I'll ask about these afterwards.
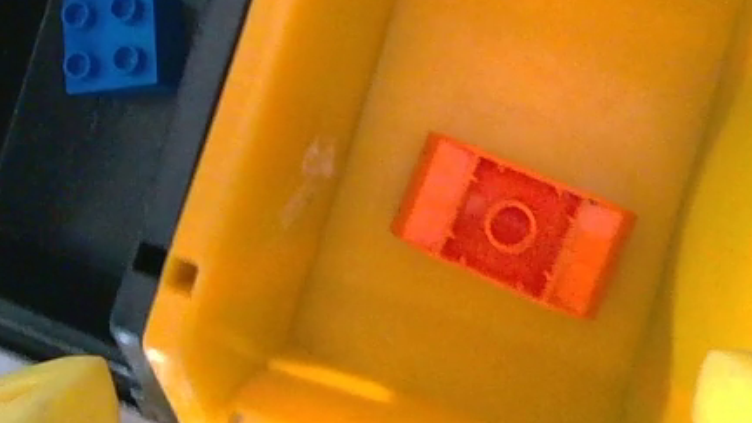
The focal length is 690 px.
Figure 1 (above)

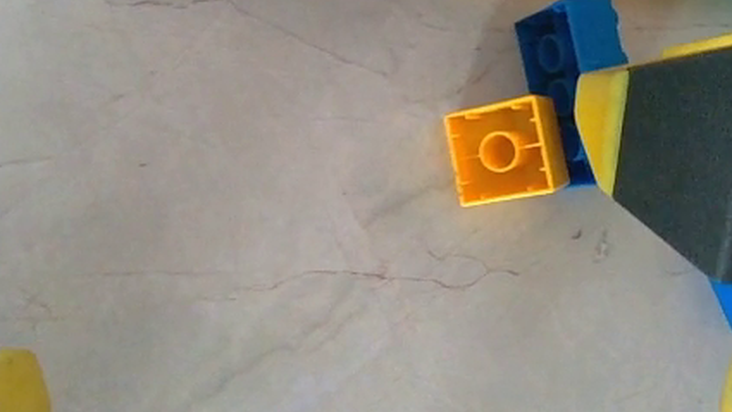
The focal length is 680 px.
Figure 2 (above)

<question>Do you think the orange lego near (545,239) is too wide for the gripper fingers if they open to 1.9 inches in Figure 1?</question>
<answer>No</answer>
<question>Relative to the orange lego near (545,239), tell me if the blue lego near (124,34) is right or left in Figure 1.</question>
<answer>left</answer>
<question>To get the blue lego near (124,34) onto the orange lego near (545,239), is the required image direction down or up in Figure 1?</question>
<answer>down</answer>
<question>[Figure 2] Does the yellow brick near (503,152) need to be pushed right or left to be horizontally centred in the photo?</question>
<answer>left</answer>
